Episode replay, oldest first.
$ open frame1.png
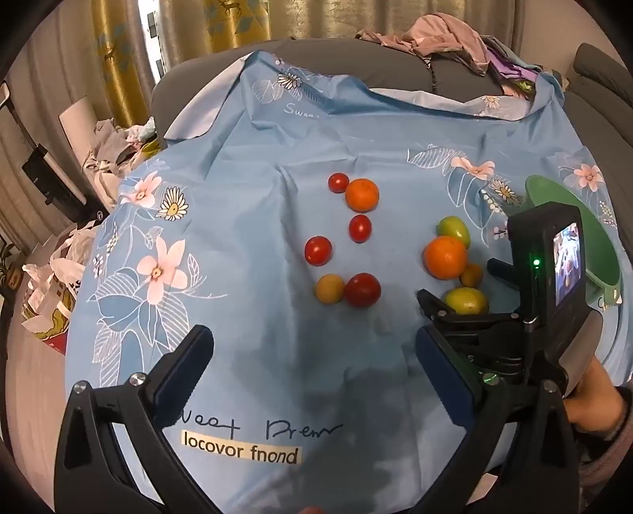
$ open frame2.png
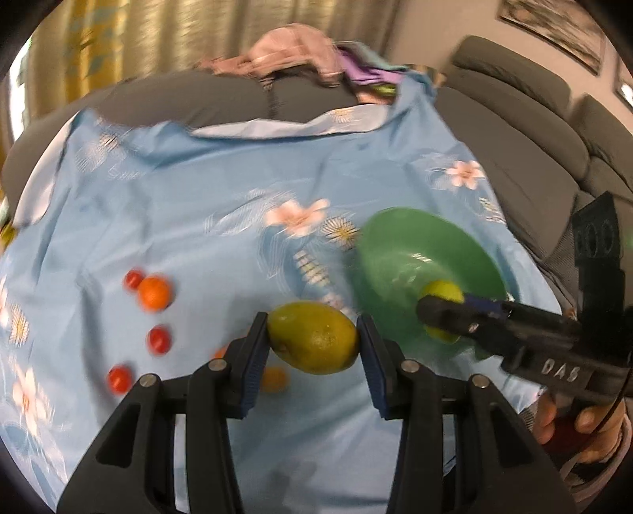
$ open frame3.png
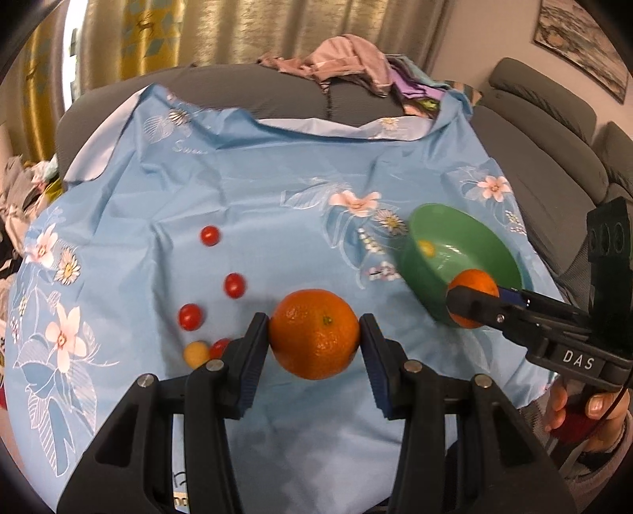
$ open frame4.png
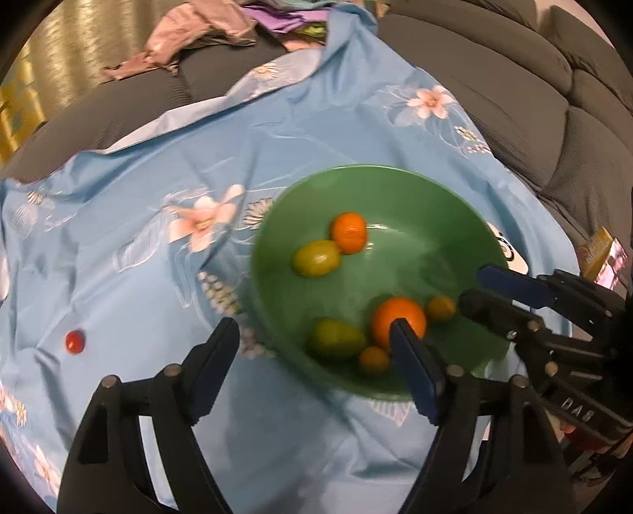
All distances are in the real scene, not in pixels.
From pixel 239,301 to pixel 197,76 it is 509 mm.
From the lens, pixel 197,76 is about 369 mm away.
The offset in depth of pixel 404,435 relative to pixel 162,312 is -58 mm.
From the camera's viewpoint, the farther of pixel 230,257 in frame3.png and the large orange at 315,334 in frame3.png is pixel 230,257 in frame3.png.
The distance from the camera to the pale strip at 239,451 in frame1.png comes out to 134 mm.
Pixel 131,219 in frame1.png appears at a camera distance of 279 mm.
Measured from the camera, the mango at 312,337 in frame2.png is 98 mm away.
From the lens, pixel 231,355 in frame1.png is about 187 mm away.
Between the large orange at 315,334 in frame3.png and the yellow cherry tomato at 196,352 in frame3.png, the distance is 157 mm.
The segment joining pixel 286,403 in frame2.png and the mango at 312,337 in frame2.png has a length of 139 mm.
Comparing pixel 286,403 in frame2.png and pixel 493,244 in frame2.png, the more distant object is pixel 493,244 in frame2.png.
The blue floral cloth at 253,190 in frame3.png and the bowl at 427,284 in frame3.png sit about 299 mm from each other.
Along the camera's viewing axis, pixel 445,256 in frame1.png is 207 mm out.
